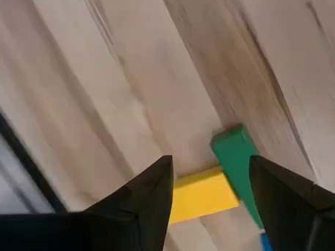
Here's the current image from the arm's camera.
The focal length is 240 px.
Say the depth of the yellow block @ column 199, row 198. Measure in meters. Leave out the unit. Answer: 0.175
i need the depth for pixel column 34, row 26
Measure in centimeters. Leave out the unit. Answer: 18.8
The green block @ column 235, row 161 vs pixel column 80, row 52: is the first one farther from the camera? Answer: no
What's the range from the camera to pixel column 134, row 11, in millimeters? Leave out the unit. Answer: 156
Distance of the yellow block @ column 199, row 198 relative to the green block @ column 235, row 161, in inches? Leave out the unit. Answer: 1.7
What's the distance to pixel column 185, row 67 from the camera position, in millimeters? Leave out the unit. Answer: 157
